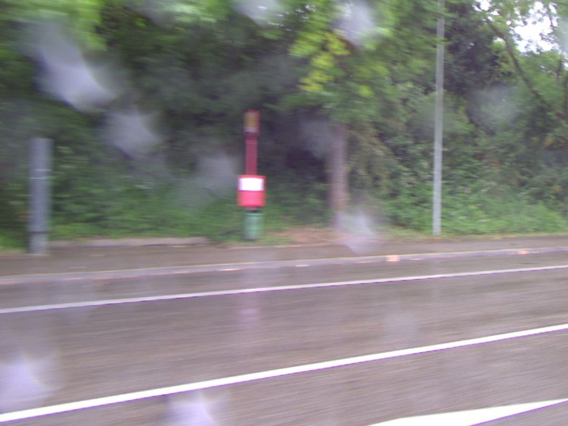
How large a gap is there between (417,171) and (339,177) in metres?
6.23

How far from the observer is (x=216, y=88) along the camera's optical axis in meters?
18.0

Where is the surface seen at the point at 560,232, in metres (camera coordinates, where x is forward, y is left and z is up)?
(18.05, -9.44, -0.68)

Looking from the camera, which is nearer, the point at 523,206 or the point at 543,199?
the point at 523,206

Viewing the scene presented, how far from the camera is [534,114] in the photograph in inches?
985

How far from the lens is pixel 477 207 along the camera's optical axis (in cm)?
1841

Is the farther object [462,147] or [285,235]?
[462,147]

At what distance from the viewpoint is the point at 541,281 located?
8.35 meters

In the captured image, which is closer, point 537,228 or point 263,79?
point 263,79

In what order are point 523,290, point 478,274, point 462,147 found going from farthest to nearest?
point 462,147
point 478,274
point 523,290

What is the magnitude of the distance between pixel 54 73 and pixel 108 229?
15.7ft

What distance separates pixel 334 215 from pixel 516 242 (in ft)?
16.9

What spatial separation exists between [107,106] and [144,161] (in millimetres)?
1948

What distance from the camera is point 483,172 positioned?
74.7 ft

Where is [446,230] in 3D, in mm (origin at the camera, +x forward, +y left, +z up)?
(17148, -5137, -524)

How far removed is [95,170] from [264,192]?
4730 mm

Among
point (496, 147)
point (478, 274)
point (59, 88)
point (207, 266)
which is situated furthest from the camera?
point (496, 147)

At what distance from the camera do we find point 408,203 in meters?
19.1

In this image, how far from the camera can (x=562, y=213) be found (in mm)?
21298

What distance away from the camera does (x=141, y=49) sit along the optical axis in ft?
67.7

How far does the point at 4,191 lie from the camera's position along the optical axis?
46.4ft

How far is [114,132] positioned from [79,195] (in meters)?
2.99

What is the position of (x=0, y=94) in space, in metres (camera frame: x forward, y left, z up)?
(15.03, 7.02, 2.89)
